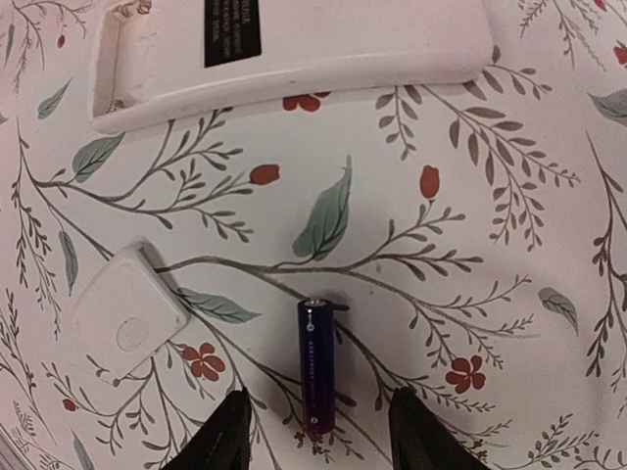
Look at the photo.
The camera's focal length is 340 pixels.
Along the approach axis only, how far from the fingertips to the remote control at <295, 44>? Approx. 3.0 cm.
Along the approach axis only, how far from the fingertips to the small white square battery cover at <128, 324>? Approx. 1.8 cm.
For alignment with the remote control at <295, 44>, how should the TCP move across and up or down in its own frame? Left by 0.6 cm, up by 9.9 cm.
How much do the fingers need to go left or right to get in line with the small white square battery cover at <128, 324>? Left by 6.7 cm.
